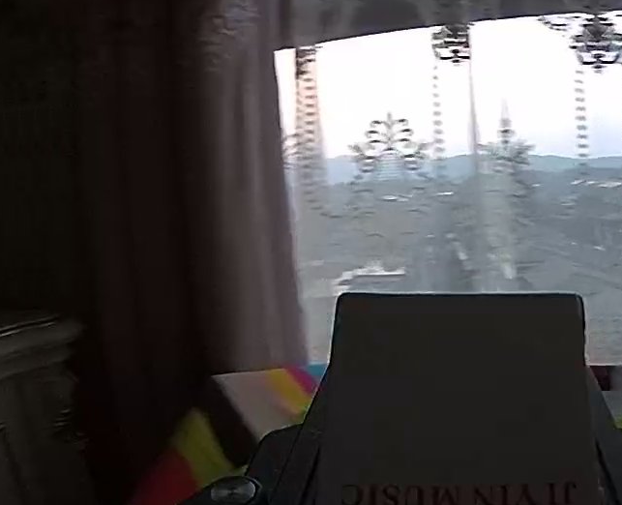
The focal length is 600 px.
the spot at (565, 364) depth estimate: 3 inches
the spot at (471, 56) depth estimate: 28 inches
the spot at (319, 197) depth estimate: 32 inches
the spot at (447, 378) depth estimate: 3 inches
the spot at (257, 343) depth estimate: 25 inches
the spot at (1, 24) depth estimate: 30 inches
